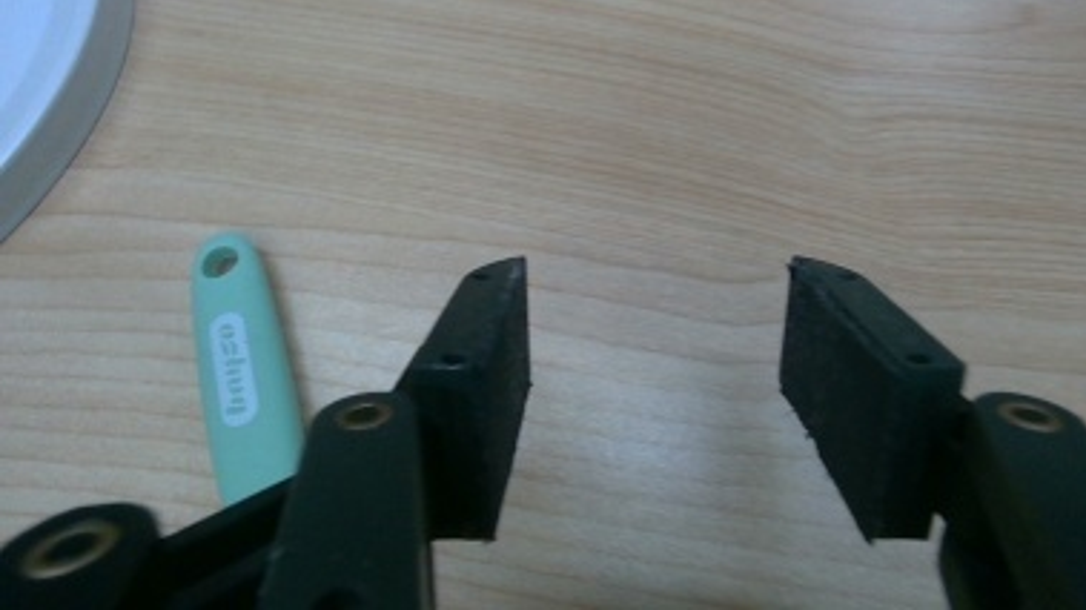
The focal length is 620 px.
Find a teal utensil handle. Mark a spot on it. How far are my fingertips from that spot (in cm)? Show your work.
Where the fingertips would meet: pixel (655, 313), depth ≈ 11.2 cm
Teal utensil handle: pixel (247, 385), depth ≈ 12.3 cm
Forward = object depth − fingertip depth = 12.3 − 11.2 = 1.1 cm
Right of the fingertips ≈ -8.0 cm
Down from the fingertips ≈ 1.5 cm
Total distance = √(forward² + right² + down²) = √(1.1² + (-8.0)² + 1.5²) = 8.2 cm
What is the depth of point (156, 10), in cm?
17.6
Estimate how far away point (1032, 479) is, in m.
0.06
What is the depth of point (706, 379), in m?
0.13
